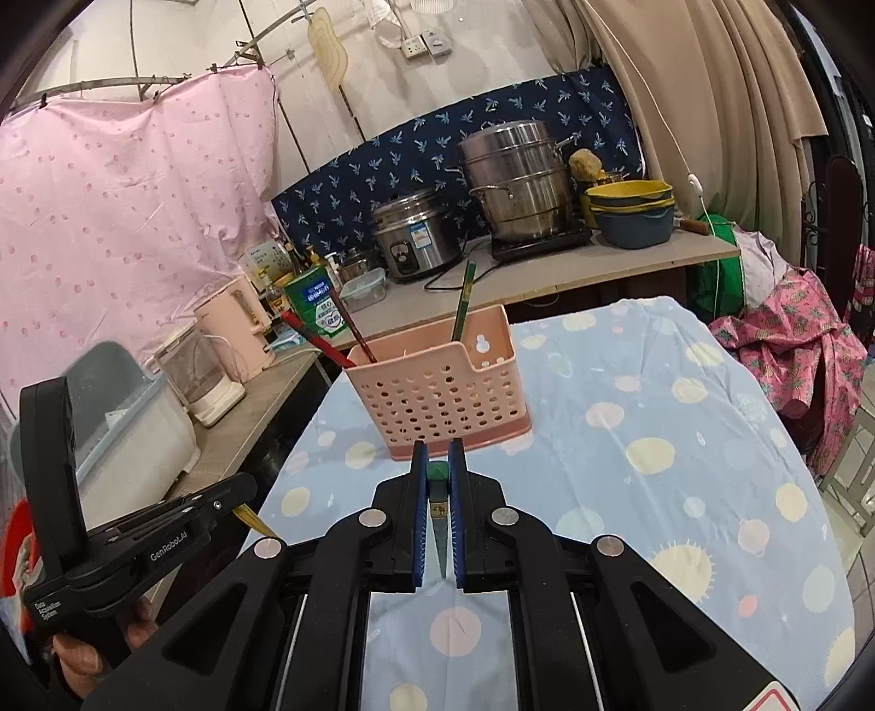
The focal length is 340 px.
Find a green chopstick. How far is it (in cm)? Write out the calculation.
Location: (469, 277)
Endpoints: (455, 341), (472, 261)
Size in the image = √((472 - 455)² + (341 - 261)²) = 82 px
Actual size ≈ 8.2 cm
Depth = focal length · actual size / size in the image = 340 · 8.2 / 82 = 34.0 cm
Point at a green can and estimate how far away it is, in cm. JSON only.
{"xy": [308, 295], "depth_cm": 81.6}
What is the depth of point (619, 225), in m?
0.668
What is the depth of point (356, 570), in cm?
6.0
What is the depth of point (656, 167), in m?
0.799
